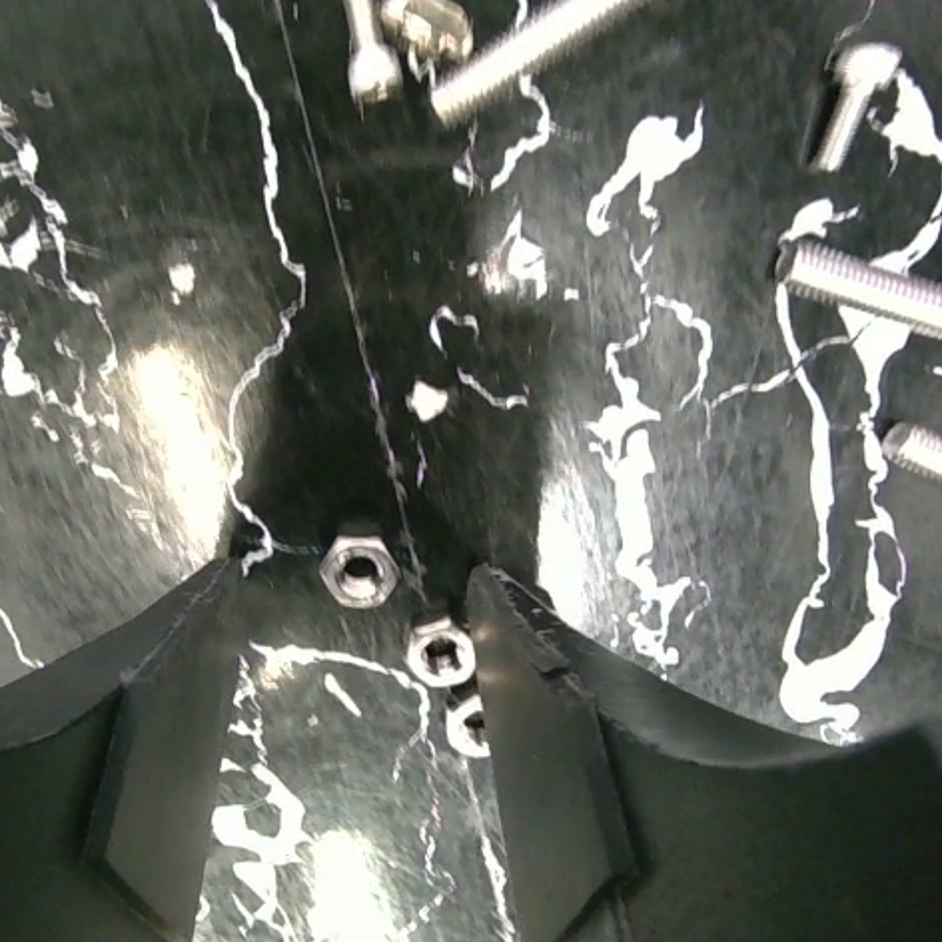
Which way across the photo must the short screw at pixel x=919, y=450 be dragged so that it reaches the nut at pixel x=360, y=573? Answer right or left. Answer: left
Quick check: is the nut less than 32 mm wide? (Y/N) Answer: Y.
